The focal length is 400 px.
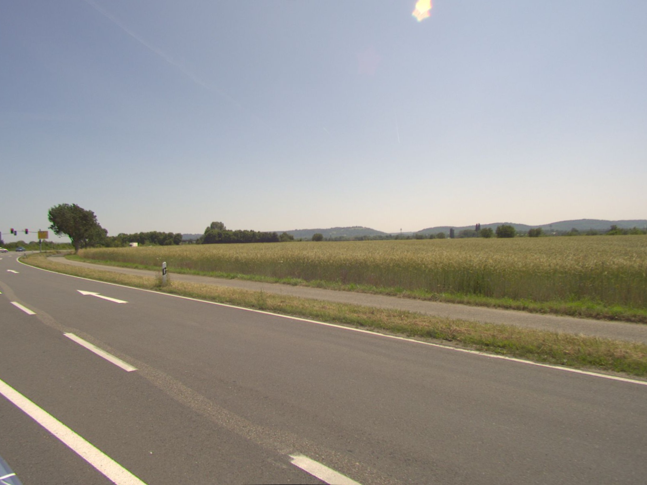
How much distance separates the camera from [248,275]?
2199 cm

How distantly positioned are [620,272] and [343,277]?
9319 mm

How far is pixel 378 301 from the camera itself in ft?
40.4

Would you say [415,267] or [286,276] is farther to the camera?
[286,276]

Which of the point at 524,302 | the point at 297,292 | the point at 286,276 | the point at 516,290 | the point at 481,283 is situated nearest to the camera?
the point at 524,302

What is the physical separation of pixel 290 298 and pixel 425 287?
5.48m

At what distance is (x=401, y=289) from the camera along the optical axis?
530 inches

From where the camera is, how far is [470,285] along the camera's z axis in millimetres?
13575

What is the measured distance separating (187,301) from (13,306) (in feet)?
15.0

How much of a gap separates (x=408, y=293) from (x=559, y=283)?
4253 mm

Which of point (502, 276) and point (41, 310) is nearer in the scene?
point (41, 310)

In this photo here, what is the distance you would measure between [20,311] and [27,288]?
7.27 m

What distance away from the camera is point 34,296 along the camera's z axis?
41.8ft

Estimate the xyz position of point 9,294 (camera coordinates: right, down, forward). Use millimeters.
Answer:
(-10923, 1750, 13267)

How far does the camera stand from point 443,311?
1013cm

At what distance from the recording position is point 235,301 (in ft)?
37.0

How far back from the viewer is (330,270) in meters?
18.1

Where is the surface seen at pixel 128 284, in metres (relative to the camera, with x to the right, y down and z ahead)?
(-8.49, 1.78, 17.03)

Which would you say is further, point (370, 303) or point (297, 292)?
point (297, 292)

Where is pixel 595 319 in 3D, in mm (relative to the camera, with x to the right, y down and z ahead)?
(6006, 1647, 9418)

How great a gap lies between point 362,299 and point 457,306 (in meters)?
2.79

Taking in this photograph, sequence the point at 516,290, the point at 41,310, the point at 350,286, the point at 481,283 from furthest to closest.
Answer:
the point at 350,286 → the point at 481,283 → the point at 516,290 → the point at 41,310

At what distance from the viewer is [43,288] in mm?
15302
